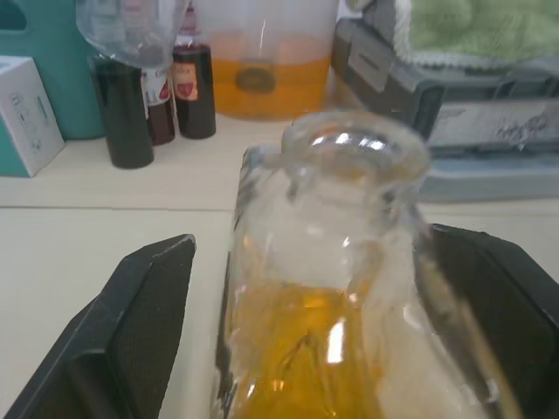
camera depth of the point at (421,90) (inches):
10
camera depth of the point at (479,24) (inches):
10
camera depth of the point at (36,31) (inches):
10
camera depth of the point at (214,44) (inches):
14
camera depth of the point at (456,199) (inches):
11
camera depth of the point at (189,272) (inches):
4
